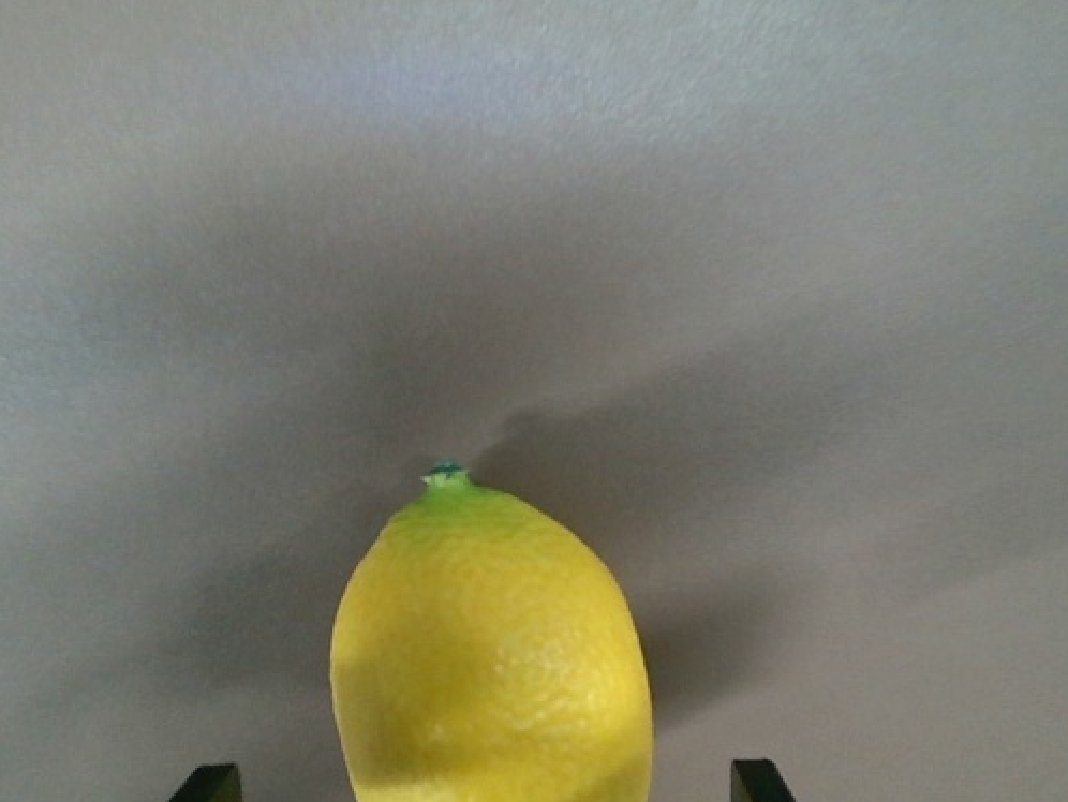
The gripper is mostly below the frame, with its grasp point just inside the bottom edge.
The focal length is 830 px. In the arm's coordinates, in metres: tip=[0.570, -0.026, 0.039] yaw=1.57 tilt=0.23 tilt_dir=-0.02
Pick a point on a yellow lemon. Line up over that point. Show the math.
Yellow lemon: at (492, 693)
Going straight down, the gripper lands at: (488, 772)
Gap right in the picture ~ 0.002 m
Gap up in the picture ~ 0.023 m
Picture right, in the arm's axes = (cos(yaw), sin(yaw)) = (cos(1.57), sin(1.57)) = (0.001, 1.000)
Picture up, in the arm's axes = (-sin(yaw), cos(yaw)) = (-1.000, 0.001)
Move = gap right * picture right + gap up * picture up = 0.002 * (0.001, 1.000) + 0.023 * (-1.000, 0.001) = (-0.023, 0.002) m
Goal = tip + move = (0.570, -0.026) + (-0.023, 0.002) = (0.547, -0.024) m
Length of the move = sqrt((-0.023)**2 + 0.002**2) = 0.023 m
Already lined up (within 0.02 m)? 0.023 >= 0.02, so no
